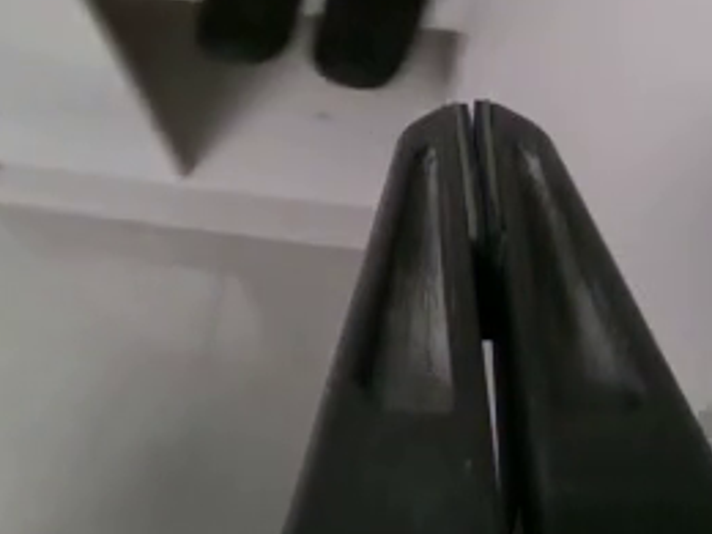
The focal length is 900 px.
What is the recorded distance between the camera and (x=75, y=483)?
1067 millimetres

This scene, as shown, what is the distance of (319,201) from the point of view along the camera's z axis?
39.17 inches

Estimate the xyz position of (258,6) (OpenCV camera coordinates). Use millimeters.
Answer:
(-78, -207, 698)

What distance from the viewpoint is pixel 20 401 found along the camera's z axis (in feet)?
3.602

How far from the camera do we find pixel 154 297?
43.59 inches

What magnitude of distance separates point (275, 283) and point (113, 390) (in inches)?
9.01

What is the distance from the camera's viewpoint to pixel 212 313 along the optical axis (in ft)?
3.616

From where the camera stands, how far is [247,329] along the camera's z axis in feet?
3.618

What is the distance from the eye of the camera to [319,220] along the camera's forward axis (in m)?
1.080

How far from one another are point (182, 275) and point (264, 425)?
20.7cm

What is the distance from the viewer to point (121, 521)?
1.052m

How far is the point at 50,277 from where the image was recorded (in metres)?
1.138

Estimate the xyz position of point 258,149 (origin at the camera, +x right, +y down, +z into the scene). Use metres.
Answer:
(-0.108, -0.131, 0.986)

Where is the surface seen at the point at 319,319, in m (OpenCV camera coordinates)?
(-0.045, 0.061, 1.096)
